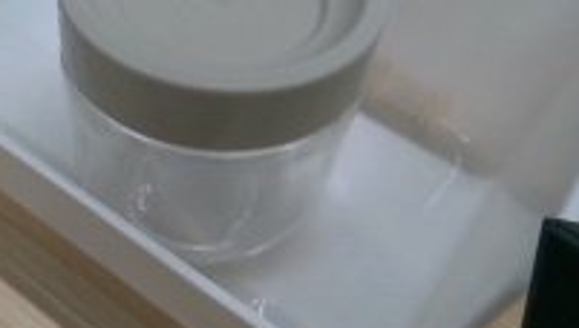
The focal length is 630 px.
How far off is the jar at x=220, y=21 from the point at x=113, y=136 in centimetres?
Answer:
About 3.8 cm, straight-line.
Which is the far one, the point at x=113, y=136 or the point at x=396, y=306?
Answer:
That's the point at x=396, y=306.
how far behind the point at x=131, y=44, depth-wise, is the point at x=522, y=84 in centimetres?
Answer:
Approximately 9.4 cm.
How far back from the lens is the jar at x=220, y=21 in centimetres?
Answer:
It's roughly 15.0 cm from the lens.
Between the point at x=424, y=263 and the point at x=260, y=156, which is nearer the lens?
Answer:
It's the point at x=260, y=156.
